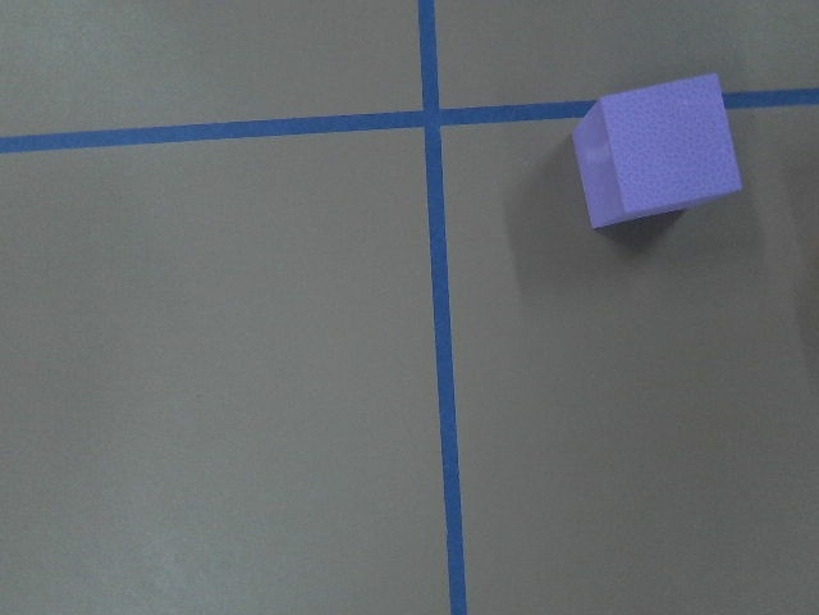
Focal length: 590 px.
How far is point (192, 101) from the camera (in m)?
0.366
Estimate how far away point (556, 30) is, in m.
0.359
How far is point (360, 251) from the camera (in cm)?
36.4
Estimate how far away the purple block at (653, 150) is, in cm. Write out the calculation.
Actual size ≈ 7.9 cm
Edge pixels: (580, 166), (730, 134)
Size in the image = √((730 - 580)² + (166 - 134)²) = 153 px
Depth = focal length · actual size / size in the image = 590 · 7.9 / 153 = 30.5 cm
